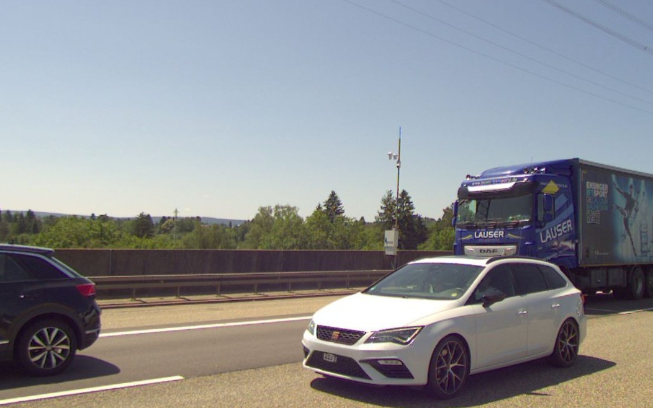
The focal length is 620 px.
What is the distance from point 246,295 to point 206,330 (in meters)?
6.91

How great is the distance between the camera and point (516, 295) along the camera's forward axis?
24.0ft

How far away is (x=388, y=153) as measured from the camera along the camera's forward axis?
78.8ft

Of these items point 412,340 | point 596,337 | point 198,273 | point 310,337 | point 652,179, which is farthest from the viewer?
point 652,179

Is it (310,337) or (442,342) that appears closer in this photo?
(442,342)

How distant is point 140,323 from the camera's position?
11883mm

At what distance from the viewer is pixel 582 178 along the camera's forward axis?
670 inches

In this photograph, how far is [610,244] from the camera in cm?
1804

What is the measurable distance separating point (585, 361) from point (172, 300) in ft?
35.8

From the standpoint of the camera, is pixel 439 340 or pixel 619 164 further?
pixel 619 164

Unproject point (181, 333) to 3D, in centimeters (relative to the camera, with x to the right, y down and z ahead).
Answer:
(-255, 220, 1061)

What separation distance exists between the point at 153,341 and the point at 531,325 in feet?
19.0

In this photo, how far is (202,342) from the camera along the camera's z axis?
9495mm

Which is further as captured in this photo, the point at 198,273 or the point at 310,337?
the point at 198,273

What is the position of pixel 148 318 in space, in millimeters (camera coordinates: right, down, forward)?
(-3836, 2368, 12983)

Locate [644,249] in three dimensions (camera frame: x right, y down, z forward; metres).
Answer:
(9.89, 1.39, 19.56)

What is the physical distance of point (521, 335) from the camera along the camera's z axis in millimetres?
7172

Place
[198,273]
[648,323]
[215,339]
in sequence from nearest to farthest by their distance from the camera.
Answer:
[215,339]
[648,323]
[198,273]

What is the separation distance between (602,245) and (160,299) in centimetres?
1239

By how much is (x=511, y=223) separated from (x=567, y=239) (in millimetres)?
1712

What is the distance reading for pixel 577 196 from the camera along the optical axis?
17.0m

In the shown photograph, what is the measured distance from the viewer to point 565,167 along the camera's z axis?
55.1ft

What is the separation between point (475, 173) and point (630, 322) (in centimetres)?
585
